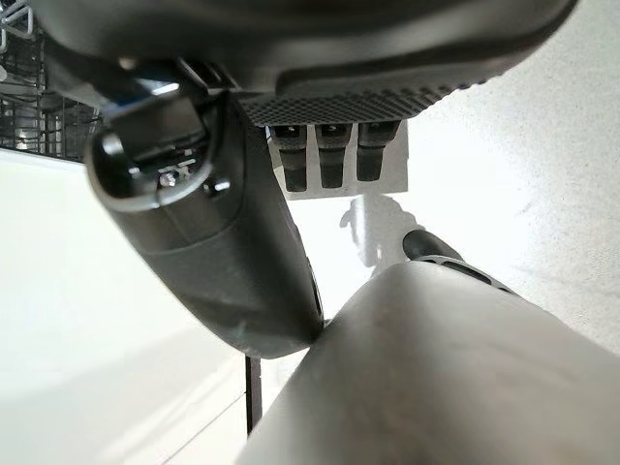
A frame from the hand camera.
sensor-to-surface at (133, 355) distance - 17 in.
the surface at (523, 341) distance to camera - 4 in.
range to the surface at (125, 361) - 17 in.
the surface at (510, 201) camera distance - 21 in.
the surface at (450, 365) observed depth - 3 in.
the surface at (35, 243) to the surface at (125, 361) dist - 8 in.
sensor-to-surface at (35, 243) distance - 13 in.
